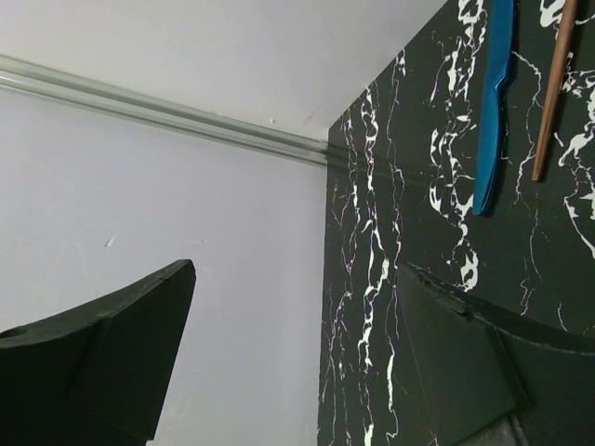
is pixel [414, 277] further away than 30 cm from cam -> No
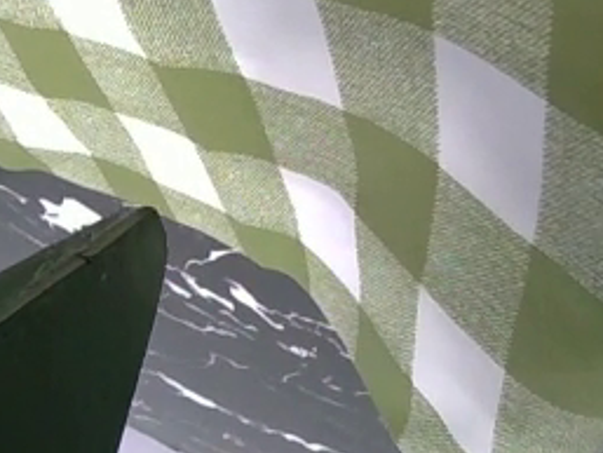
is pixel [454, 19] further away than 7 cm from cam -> Yes
